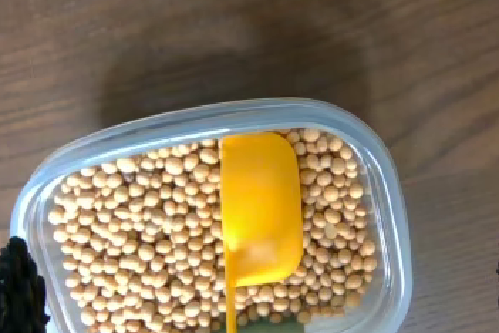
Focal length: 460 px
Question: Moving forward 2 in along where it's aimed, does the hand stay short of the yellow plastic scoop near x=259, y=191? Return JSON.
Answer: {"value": true}

